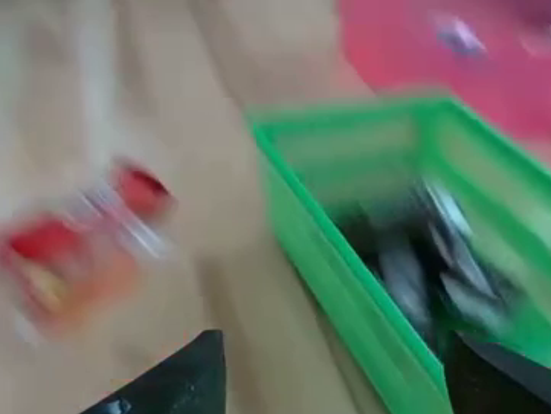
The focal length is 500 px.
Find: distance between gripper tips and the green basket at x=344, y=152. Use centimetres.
From the end effector fingertips to the green basket at x=344, y=152 it is 15.6 cm.
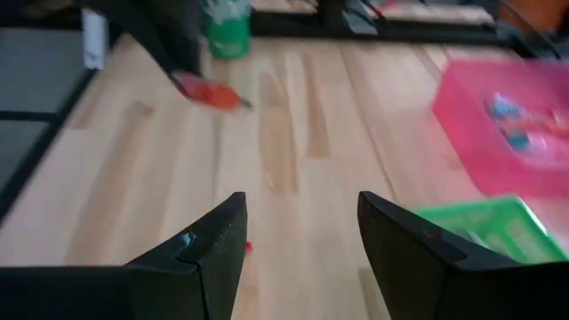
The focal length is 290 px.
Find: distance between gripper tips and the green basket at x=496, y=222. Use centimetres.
From the end effector fingertips to the green basket at x=496, y=222 it is 23.9 cm.
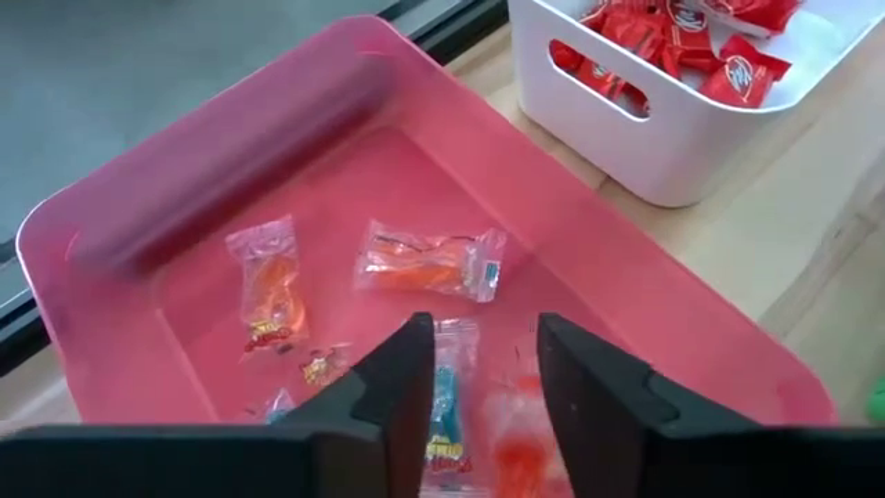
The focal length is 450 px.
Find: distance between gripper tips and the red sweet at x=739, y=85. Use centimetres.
From the end effector fingertips to the red sweet at x=739, y=85 it is 19.9 cm.
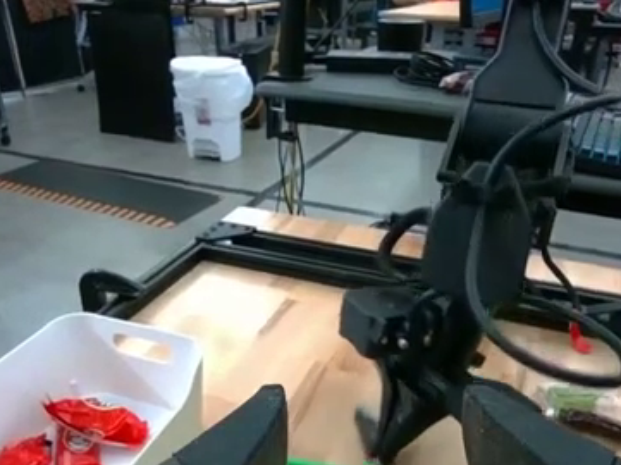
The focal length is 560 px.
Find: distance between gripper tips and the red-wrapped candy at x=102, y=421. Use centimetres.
From the end effector fingertips to the red-wrapped candy at x=102, y=421 it is 37.6 cm.
